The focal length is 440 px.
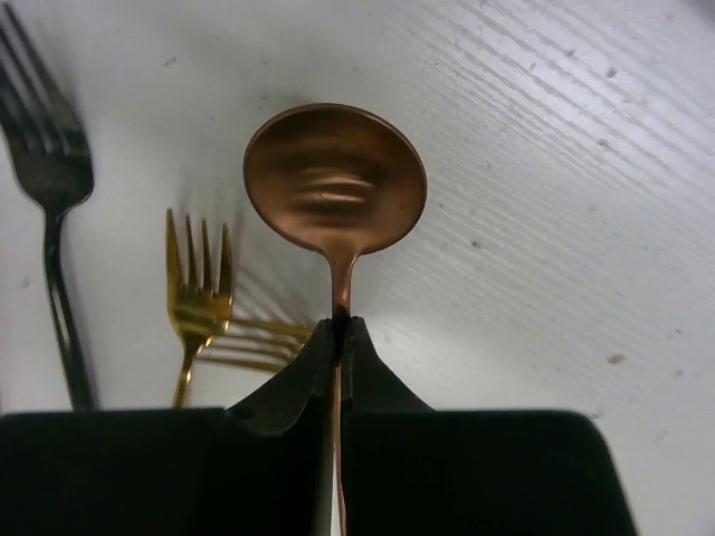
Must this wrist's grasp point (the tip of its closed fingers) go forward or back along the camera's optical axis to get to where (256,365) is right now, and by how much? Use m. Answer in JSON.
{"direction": "forward", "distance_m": 0.021}

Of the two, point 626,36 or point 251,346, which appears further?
point 251,346

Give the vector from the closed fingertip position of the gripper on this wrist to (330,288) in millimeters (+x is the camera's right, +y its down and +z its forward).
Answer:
(-5, -13, 7)

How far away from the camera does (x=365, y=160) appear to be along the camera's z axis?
124 millimetres

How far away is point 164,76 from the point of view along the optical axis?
13.3cm

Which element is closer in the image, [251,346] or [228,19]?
[228,19]

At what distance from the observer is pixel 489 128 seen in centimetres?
13.3

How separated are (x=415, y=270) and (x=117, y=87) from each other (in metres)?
0.11

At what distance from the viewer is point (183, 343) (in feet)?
0.55

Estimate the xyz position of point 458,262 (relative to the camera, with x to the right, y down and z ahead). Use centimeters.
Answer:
(3.4, -0.3, 15.0)

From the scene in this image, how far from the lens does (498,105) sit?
131 mm

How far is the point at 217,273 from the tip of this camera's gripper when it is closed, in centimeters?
4.9

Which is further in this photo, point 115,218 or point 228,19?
point 115,218

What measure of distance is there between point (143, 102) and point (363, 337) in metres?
0.10

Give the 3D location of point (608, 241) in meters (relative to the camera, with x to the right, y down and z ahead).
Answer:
(0.082, -0.010, 0.145)

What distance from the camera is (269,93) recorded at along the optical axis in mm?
133

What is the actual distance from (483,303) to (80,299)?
0.15 m

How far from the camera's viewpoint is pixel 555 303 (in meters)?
0.15

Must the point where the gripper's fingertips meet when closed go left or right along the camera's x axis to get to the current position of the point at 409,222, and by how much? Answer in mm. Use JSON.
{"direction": "right", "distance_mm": 20}

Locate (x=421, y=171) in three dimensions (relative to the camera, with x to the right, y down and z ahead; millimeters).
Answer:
(18, -29, 127)

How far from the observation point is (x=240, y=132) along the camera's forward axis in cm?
13.8

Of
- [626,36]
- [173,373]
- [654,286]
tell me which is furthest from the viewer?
[173,373]

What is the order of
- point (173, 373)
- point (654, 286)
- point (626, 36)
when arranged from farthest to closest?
point (173, 373)
point (654, 286)
point (626, 36)

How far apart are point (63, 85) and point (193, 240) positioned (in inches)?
2.38

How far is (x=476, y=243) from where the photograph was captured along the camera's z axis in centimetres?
14.8

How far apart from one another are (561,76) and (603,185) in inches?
1.44

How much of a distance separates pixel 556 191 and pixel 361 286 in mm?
71
